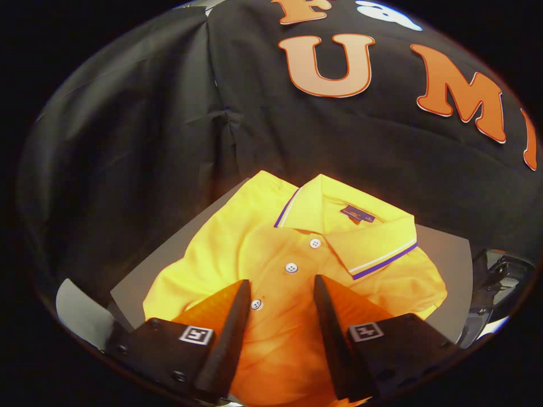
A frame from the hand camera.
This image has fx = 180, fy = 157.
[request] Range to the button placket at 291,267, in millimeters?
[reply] 167
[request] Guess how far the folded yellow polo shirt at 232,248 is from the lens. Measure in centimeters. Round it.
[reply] 20
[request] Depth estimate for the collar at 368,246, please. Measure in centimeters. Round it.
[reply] 17
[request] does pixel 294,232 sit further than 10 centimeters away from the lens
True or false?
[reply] True
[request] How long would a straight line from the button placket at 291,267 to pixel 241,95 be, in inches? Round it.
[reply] 30
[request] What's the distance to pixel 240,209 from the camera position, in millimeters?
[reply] 265
